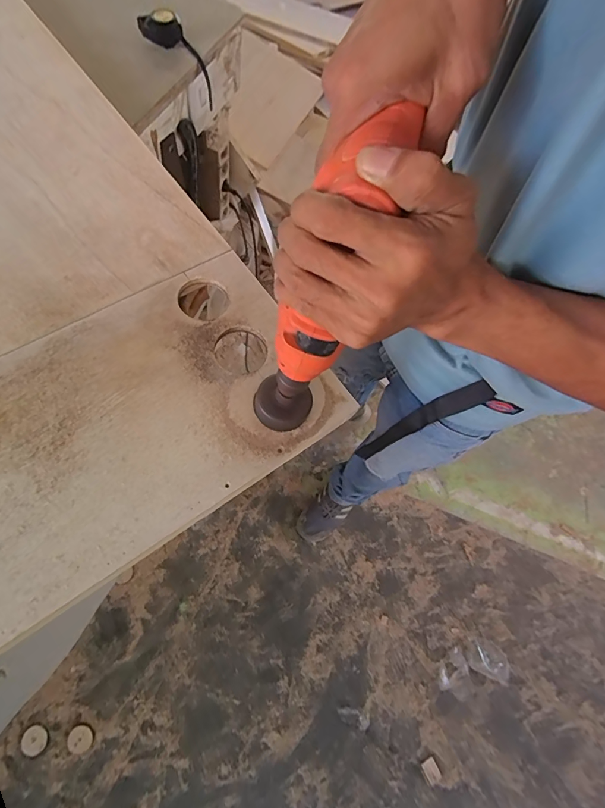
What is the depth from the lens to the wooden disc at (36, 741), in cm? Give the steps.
Edges: (34, 724), (34, 758)
True size across the line of sight ≈ 8.2 cm
Size in pixels = 758 - 724 = 34 px
Focal length ≈ 390 px
Depth = focal length * true size / size in pixels = 390 * 8.2 / 34 = 94.1 cm
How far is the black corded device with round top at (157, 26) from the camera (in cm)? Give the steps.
Edges: (138, 29), (182, 29)
True size across the line of sight ≈ 8.0 cm
Size in pixels = 182 - 138 = 44 px
Depth = focal length * true size / size in pixels = 390 * 8.0 / 44 = 70.9 cm
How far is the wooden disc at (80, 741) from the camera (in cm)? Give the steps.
Edges: (80, 723), (80, 755)
True size across the line of sight ≈ 7.6 cm
Size in pixels = 755 - 723 = 32 px
Depth = focal length * true size / size in pixels = 390 * 7.6 / 32 = 92.6 cm
